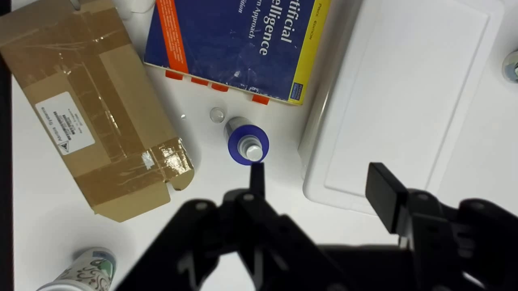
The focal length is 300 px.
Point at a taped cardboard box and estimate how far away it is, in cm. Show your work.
Location: (93, 112)
Edge pixels: (44, 129), (148, 77)
Size in pixels = √((148 - 44)² + (129 - 77)²) = 116 px
True size ≈ 15.4 cm
Distance from the camera = focal length · true size / size in pixels = 300 · 15.4 / 116 = 39.8 cm
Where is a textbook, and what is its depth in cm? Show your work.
Location: (238, 36)
Edge pixels: (147, 39), (316, 52)
Size in pixels = √((316 - 147)² + (52 - 39)²) = 169 px
True size ≈ 23.9 cm
Distance from the camera = focal length · true size / size in pixels = 300 · 23.9 / 169 = 42.4 cm
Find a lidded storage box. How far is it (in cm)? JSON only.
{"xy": [408, 93], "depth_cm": 41.2}
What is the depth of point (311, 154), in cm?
40.4
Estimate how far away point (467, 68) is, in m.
0.417
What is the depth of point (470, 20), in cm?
40.4
